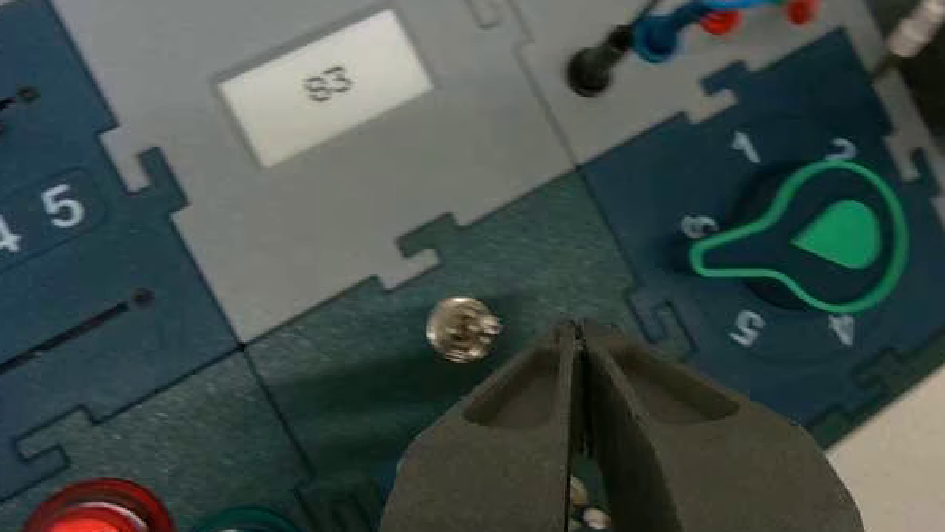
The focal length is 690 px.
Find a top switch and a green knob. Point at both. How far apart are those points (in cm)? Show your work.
Top switch: pixel (463, 328), depth ≈ 18.2 cm
Green knob: pixel (812, 236), depth ≈ 18.3 cm
Offset across the image ≈ 9.7 cm
Depth offset = 18.3 - 18.2 = 0.1 cm
Total distance = √(offset across the image² + depth offset²) = √(9.7² + 0.1²) = 9.7 cm
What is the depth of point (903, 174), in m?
0.216
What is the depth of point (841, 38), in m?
0.214
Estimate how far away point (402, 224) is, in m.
0.181
